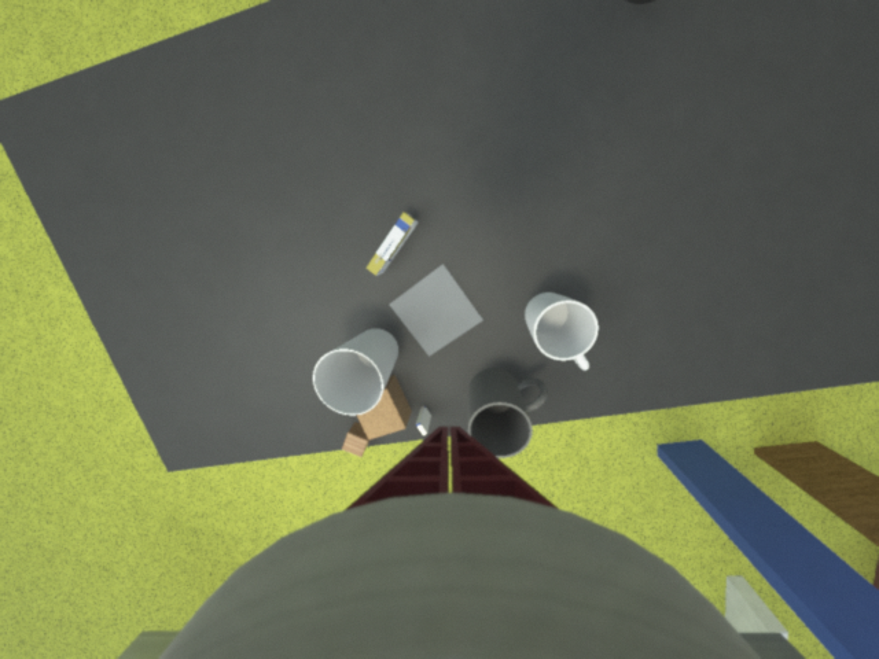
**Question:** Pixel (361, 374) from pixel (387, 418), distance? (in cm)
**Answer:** 7.7 cm.

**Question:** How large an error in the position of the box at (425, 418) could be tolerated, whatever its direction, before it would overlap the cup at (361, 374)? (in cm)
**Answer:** 8.2 cm.

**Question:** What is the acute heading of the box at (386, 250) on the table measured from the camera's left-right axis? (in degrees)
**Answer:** 53 deg.

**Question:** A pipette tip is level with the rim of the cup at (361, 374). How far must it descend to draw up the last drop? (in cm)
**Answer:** 12.1 cm.

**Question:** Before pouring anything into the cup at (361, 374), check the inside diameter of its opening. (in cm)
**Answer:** 8.4 cm.

